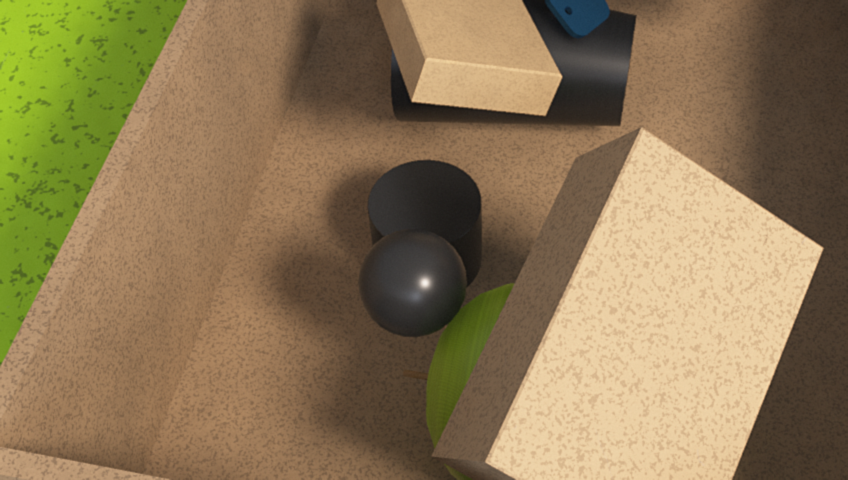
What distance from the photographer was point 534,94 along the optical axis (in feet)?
1.459

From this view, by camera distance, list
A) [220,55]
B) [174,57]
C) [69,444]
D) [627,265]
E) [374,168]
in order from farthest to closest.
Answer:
[374,168]
[220,55]
[174,57]
[69,444]
[627,265]

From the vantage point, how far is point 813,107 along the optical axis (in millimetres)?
553

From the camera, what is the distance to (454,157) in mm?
544

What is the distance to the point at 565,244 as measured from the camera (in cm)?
35.1

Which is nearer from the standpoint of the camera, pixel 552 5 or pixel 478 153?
pixel 552 5

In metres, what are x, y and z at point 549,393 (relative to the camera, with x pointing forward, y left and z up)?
(0.323, -0.036, -0.044)

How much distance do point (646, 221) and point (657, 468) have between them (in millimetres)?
74

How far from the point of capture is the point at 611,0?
607 millimetres

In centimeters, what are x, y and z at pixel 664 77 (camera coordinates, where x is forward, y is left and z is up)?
(57.0, -12.2, 8.2)

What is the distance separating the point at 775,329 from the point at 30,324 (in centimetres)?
23.4

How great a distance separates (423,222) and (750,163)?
0.558 ft

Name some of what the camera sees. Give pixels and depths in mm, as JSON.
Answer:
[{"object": "box", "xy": [634, 328], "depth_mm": 335}]

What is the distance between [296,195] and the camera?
0.533 m

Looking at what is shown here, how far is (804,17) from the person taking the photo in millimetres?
592

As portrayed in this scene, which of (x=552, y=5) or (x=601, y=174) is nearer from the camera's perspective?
(x=601, y=174)

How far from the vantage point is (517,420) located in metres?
0.318

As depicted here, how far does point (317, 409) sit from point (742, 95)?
0.265m
